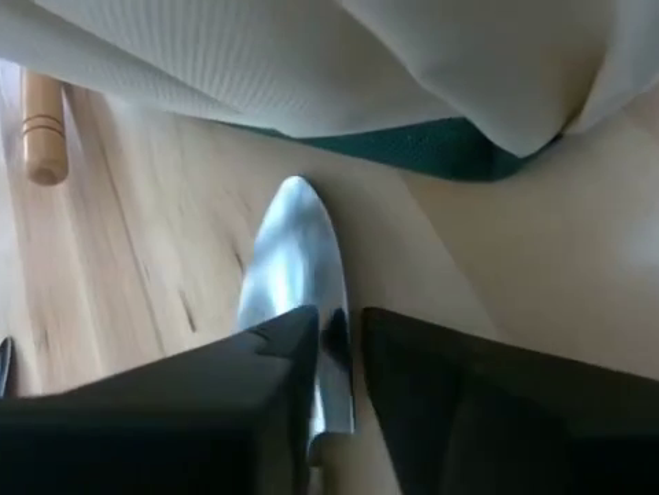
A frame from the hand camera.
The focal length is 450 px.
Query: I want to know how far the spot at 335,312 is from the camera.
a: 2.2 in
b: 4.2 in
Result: b
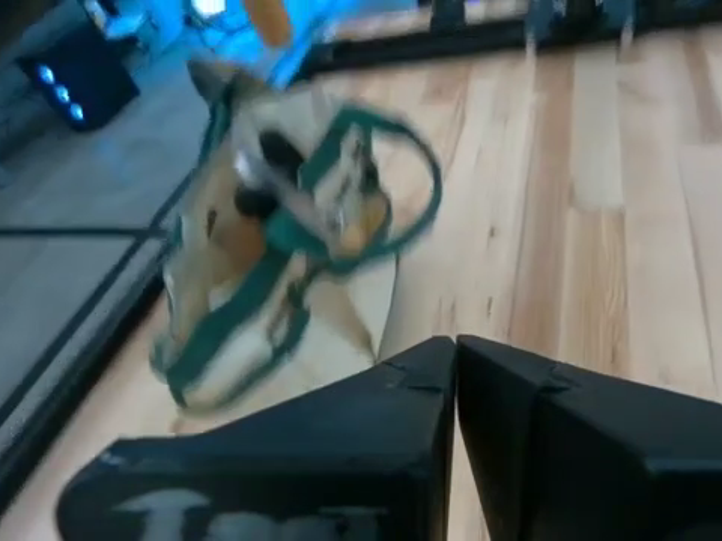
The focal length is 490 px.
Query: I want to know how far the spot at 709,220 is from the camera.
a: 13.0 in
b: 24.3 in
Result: a
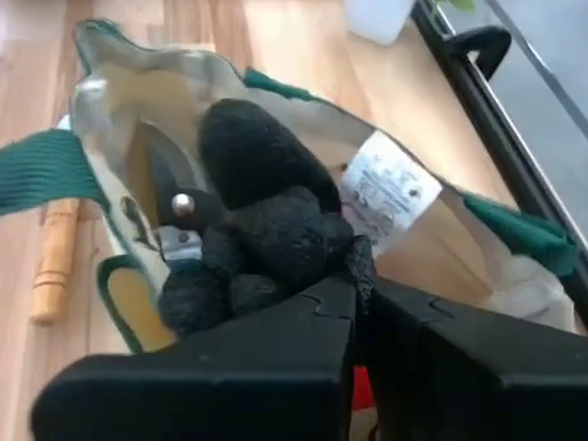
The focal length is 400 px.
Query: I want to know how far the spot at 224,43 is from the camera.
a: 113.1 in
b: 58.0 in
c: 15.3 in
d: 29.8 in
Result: c
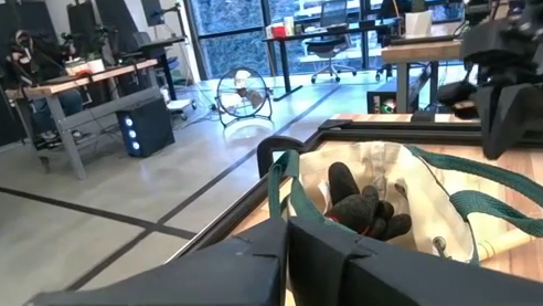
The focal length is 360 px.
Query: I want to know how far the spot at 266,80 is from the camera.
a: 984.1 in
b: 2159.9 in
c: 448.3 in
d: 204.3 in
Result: d
